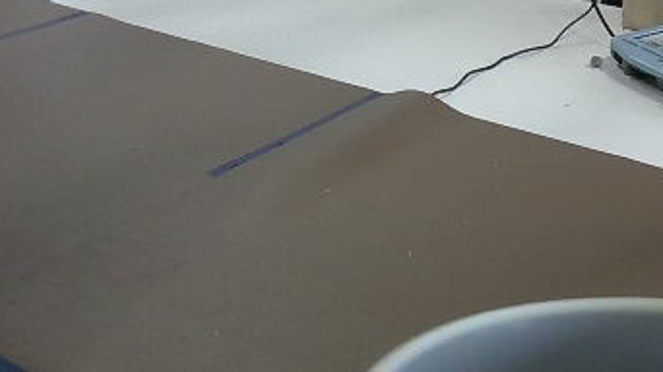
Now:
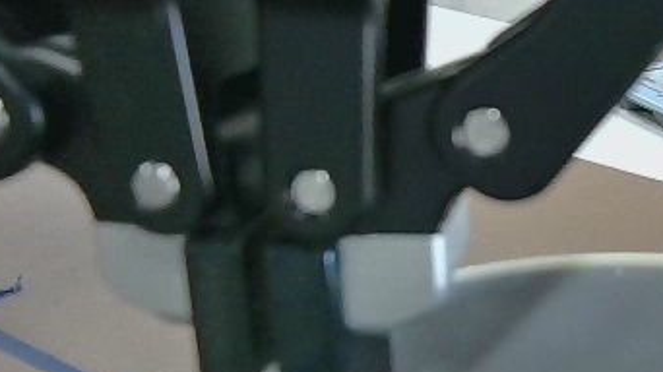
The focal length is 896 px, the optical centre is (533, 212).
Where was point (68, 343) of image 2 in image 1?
[17, 342]
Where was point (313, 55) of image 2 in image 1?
out of view
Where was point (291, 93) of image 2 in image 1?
out of view
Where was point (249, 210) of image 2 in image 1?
out of view
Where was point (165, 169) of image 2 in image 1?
out of view
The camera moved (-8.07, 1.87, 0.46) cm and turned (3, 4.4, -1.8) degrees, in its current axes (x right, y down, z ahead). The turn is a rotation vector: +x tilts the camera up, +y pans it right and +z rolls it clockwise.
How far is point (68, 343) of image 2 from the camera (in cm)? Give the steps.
In image 1: (17, 342)
Lens distortion: small
Without the rotation = (17, 342) rotated by (-3, -4.4, 1.8) degrees = (-89, 380)
Disparity in x = -89 - 68 = -157 px
Pixels from centre = -89 - 533 = -622 px
Depth = (focal length * move right - pixels from centre * move ahead) / disparity = (896 * (-8.07) - (-622) * 0.46) / (-157) = (-7230.72 - (-286.12)) / (-157) = -6944.6 / (-157) = 44.2 cm
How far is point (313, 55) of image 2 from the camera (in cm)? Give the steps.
In image 1: out of view, so can't triangulate
Depth: about 9.3 cm
